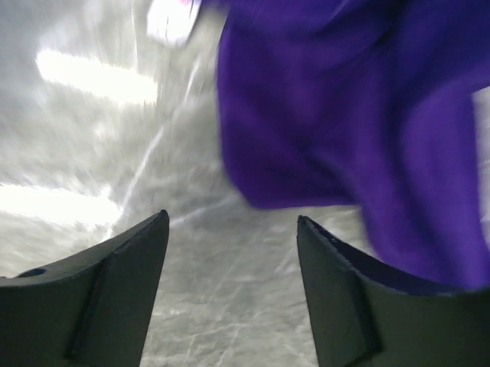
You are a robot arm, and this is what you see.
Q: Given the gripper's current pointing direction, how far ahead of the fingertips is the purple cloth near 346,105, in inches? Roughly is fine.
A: 4
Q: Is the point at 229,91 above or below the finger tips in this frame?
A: above
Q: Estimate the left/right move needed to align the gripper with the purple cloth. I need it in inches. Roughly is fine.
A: right: 3
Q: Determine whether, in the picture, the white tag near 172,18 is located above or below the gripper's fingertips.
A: above
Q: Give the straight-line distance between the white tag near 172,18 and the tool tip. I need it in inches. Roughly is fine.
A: 5
